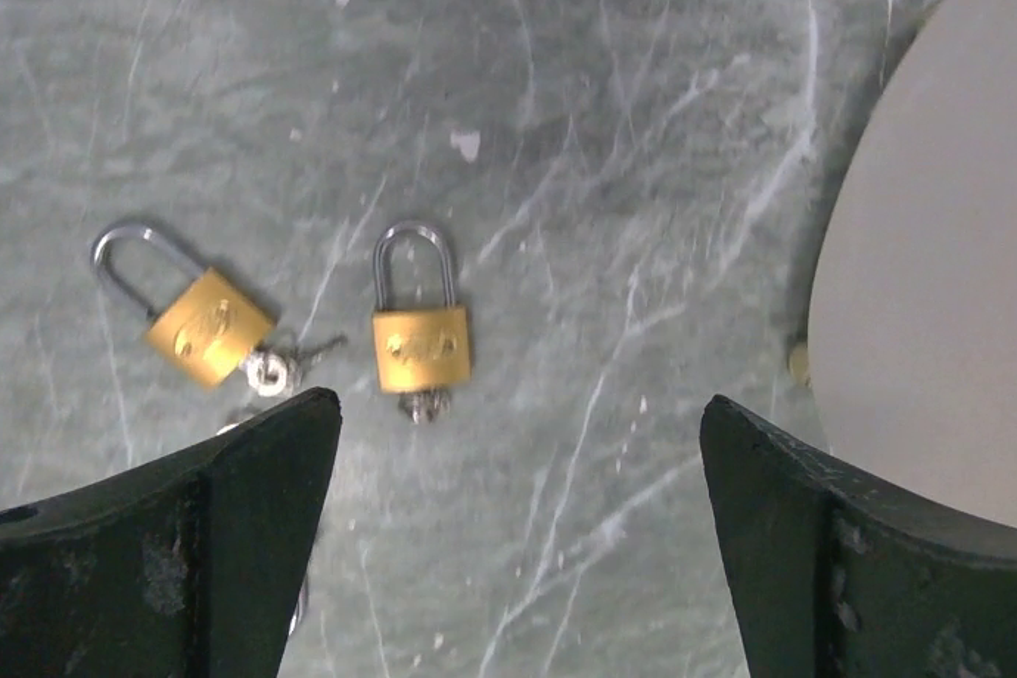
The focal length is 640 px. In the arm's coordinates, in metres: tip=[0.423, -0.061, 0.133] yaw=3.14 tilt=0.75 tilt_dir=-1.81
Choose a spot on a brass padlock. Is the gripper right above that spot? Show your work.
Brass padlock: at (417, 335)
Spot straight below the gripper: (470, 329)
Error right in the picture ≈ -0.021 m
Error up in the picture ≈ -0.002 m
Picture right, in the arm's axes = (cos(yaw), sin(yaw)) = (cos(3.14), sin(3.14)) = (-1.000, 0.002)
Picture up, in the arm's axes = (-sin(yaw), cos(yaw)) = (-0.002, -1.000)
Move = error right · picture right + error up · picture up = -0.021 · (-1.000, 0.002) + (-0.002) · (-0.002, -1.000) = (0.021, 0.002) m
Target = tip + move = (0.423, -0.061) + (0.021, 0.002) = (0.444, -0.059) m
Length of the move = √(0.021² + 0.002²) = 0.021 m
Lined up (within 0.02 m)? 0.021 ≥ 0.02, so no
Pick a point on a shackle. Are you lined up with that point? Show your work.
Shackle: at (404, 229)
Spot straight below the gripper: (470, 329)
Error right in the picture ≈ -0.025 m
Error up in the picture ≈ 0.039 m
Picture right, in the arm's axes = (cos(yaw), sin(yaw)) = (cos(3.14), sin(3.14)) = (-1.000, 0.002)
Picture up, in the arm's axes = (-sin(yaw), cos(yaw)) = (-0.002, -1.000)
Move = error right · picture right + error up · picture up = -0.025 · (-1.000, 0.002) + 0.039 · (-0.002, -1.000) = (0.025, -0.039) m
Target = tip + move = (0.423, -0.061) + (0.025, -0.039) = (0.448, -0.100) m
Length of the move = √(0.025² + (-0.039)²) = 0.046 m
Lined up (within 0.02 m)? 0.046 ≥ 0.02, so no
